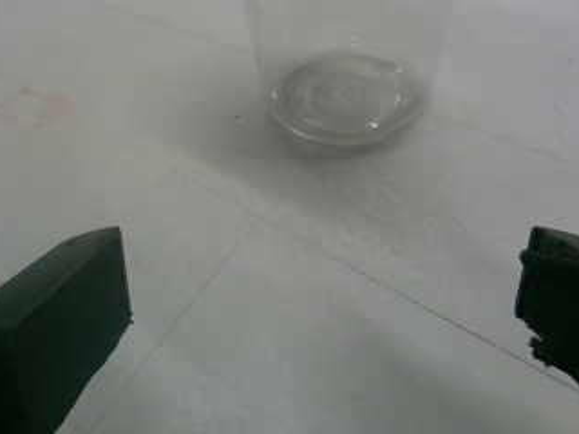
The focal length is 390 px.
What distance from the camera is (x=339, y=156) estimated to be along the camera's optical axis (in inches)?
7.30

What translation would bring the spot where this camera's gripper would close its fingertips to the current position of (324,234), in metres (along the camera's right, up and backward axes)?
(0.007, 0.001, -0.051)

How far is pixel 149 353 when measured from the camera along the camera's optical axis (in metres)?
0.144

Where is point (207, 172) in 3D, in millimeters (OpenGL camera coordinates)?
(-39, 21, -188)

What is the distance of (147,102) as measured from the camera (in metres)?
0.222

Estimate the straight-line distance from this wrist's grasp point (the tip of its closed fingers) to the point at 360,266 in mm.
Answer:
48

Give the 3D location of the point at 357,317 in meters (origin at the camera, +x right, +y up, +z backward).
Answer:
(0.025, -0.037, -0.144)

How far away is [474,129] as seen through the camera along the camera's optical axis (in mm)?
187

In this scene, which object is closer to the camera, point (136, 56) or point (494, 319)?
point (494, 319)

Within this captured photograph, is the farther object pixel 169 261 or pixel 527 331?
pixel 169 261

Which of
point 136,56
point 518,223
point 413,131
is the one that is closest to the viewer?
point 518,223

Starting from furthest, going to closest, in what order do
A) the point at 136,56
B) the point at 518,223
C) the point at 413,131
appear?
the point at 136,56 → the point at 413,131 → the point at 518,223

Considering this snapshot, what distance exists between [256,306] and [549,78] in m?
0.186

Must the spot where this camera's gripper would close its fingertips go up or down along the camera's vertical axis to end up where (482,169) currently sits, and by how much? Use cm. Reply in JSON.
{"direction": "up", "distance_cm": 3.0}

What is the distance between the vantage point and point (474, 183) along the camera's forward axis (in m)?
0.170

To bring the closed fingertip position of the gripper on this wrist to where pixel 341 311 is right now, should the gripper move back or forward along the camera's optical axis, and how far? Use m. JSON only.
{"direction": "forward", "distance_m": 0.033}

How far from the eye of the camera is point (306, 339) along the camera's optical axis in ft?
0.463

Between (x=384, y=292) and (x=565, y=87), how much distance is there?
14.6 centimetres

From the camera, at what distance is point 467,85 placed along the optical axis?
0.203 m

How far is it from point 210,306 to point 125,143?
10.7 cm

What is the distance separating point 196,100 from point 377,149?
104 mm

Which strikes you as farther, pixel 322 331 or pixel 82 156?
pixel 82 156

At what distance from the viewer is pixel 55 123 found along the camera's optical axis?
0.725 ft

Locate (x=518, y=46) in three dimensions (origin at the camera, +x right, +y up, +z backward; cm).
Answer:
(12.6, 9.4, -21.7)

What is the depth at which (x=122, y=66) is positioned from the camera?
0.245 metres

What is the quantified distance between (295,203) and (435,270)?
2.49 inches

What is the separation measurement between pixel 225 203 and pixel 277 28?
0.451 ft
